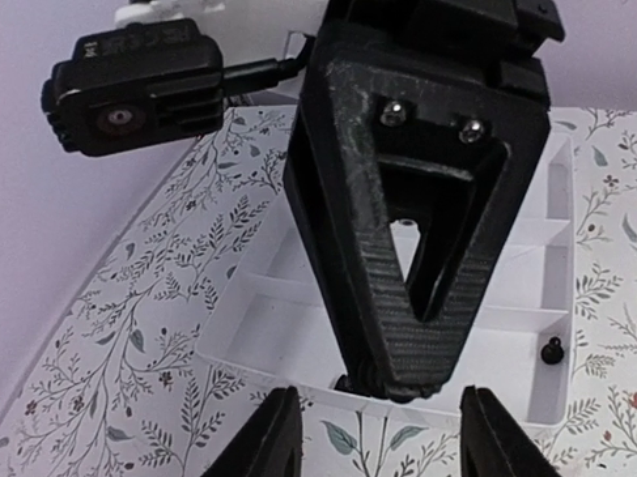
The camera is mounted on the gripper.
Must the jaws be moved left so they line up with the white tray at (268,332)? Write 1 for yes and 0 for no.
1
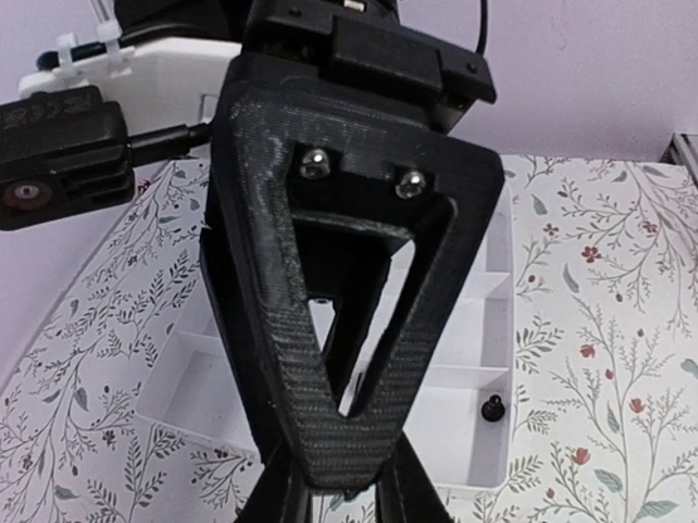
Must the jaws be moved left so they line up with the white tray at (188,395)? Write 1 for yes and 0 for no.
1
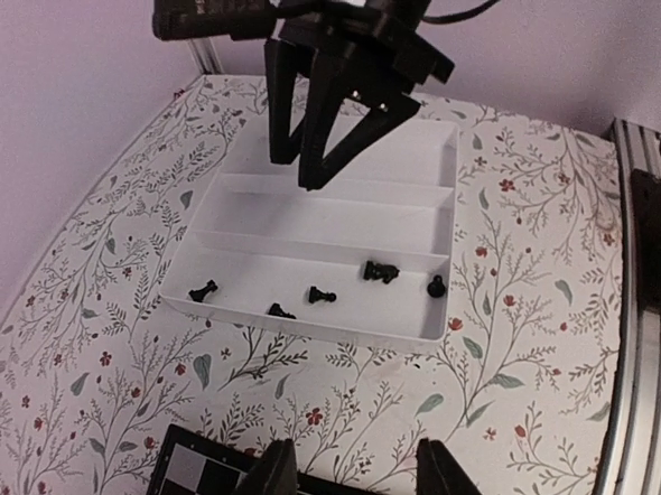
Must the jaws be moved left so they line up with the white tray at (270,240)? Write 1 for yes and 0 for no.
1
